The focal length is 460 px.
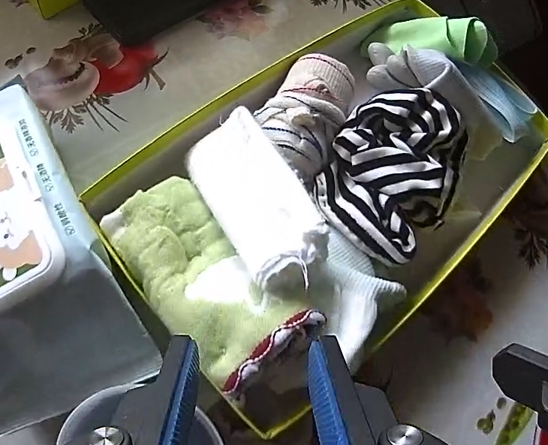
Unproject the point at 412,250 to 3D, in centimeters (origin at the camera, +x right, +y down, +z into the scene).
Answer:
(6.7, 1.3, 21.7)

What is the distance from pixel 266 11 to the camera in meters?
0.33

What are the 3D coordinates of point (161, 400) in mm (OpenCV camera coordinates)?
(-23, 38, 91)

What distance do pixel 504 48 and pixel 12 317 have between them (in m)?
0.75

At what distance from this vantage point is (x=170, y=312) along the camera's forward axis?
192 mm

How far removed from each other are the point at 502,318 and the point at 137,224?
8.83 inches

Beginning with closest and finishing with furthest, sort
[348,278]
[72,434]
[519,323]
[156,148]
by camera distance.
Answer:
[72,434] < [348,278] < [156,148] < [519,323]

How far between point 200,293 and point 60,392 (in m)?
0.08

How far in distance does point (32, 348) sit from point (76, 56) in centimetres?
21.4

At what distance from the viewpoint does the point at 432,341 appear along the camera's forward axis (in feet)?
0.83

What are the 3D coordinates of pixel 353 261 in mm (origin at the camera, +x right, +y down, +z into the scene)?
(39, 19, 221)

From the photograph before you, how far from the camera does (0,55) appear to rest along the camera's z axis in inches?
11.35

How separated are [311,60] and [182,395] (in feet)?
0.72

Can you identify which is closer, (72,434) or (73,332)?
(72,434)

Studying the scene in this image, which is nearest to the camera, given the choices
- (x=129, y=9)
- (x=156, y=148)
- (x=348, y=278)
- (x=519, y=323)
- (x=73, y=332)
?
(x=73, y=332)

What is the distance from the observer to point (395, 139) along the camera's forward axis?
24.4cm

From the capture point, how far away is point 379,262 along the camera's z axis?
22.6 centimetres

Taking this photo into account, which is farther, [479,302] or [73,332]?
[479,302]

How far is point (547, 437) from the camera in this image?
0.24 metres

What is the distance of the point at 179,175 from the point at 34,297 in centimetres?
10.7

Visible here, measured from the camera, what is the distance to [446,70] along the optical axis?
248 mm

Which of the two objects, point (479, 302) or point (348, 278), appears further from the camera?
point (479, 302)

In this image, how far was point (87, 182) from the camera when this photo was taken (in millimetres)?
260
